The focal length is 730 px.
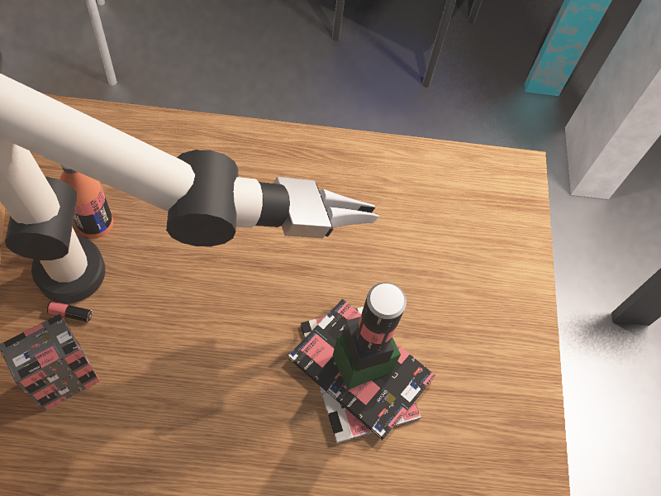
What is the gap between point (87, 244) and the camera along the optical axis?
4.112 feet

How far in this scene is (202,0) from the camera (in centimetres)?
272.2

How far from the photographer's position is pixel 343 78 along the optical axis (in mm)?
2604

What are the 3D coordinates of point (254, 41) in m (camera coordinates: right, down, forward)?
(-0.275, -0.750, 2.650)

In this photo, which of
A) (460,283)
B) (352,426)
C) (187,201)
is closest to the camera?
(187,201)

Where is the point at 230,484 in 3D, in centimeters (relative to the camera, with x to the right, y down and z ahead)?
(-15.4, 36.5, 112.3)

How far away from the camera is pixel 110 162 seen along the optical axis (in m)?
0.87

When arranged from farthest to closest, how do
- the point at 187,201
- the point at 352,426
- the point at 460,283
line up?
the point at 460,283 → the point at 352,426 → the point at 187,201

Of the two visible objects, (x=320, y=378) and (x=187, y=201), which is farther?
(x=320, y=378)

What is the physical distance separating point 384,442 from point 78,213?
2.078 feet

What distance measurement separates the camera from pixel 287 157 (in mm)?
1414

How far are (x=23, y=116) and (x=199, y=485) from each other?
60.9 centimetres

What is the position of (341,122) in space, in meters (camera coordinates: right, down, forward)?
(0.038, -0.432, 2.513)

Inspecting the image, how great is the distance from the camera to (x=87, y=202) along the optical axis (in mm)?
1194

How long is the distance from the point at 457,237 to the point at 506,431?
36.4 cm

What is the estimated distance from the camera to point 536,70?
99.98 inches

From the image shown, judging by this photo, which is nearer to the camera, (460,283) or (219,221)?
(219,221)

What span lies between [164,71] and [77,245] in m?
1.52

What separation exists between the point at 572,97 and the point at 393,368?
1.82 metres

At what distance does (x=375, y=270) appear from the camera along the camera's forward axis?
4.316 ft

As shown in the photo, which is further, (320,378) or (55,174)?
(55,174)

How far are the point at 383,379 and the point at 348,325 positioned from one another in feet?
0.54

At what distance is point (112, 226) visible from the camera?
131.3 cm
